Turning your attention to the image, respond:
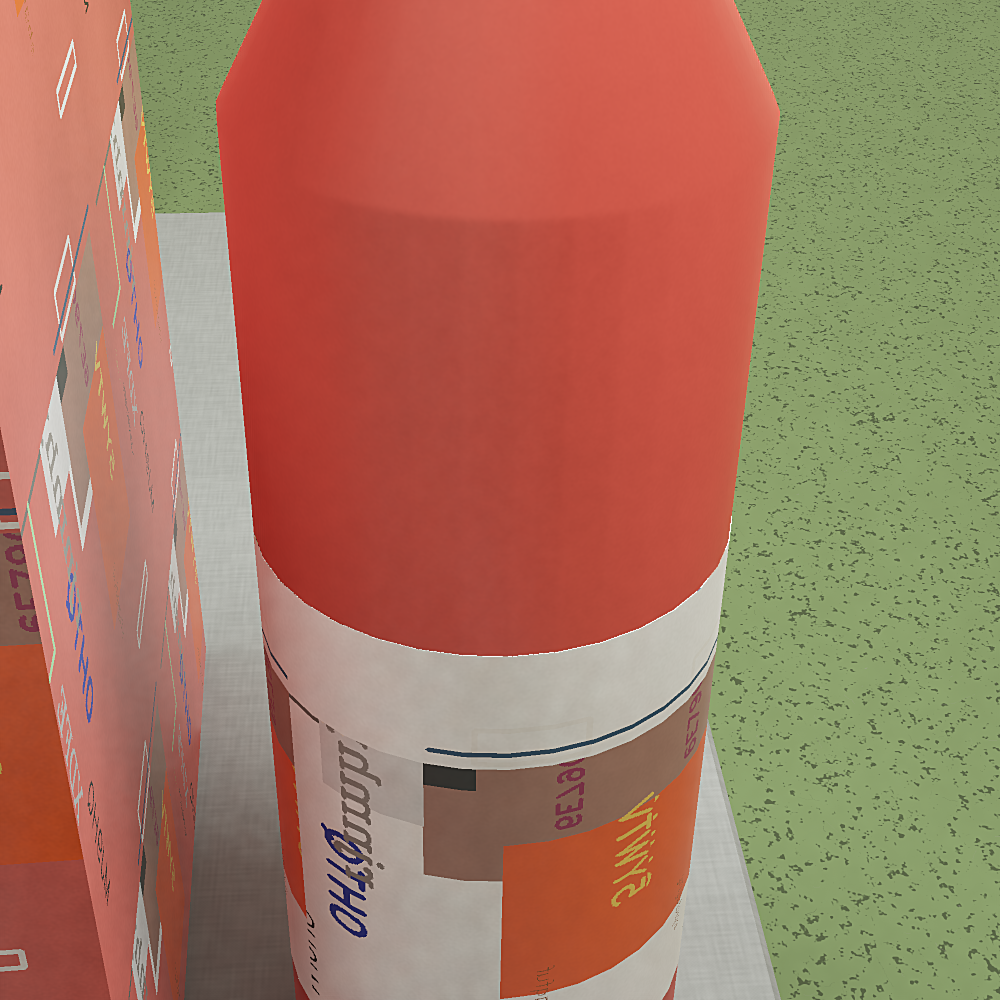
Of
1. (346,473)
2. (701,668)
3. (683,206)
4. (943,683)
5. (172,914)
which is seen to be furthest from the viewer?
(943,683)

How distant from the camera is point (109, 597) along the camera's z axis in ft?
0.993

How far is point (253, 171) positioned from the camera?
233 mm

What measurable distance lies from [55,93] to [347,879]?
151mm

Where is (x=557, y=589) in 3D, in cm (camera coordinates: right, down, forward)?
(0.9, 1.4, 25.6)

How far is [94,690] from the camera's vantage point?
0.280 metres

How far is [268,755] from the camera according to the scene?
46.3cm

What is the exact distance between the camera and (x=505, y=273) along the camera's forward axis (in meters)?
0.223

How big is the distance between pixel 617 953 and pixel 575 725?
6.7cm

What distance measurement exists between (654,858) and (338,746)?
68 millimetres

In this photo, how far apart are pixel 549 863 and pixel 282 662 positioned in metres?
0.060

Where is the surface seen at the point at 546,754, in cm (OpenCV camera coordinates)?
(0.8, 4.4, 27.7)

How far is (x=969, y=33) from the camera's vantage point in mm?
3085

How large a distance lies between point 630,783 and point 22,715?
0.108 metres

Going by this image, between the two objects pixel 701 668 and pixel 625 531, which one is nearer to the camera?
pixel 625 531

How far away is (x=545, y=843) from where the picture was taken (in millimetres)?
289

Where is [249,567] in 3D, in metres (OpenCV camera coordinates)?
(-0.083, 0.022, 0.534)

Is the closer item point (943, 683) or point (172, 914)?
point (172, 914)

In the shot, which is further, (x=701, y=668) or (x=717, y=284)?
(x=701, y=668)

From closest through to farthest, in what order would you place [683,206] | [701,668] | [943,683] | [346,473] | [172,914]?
[683,206] < [346,473] < [701,668] < [172,914] < [943,683]

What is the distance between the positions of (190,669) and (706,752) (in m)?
0.149

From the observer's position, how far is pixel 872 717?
1.515 metres

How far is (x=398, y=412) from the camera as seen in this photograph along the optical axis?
0.239m
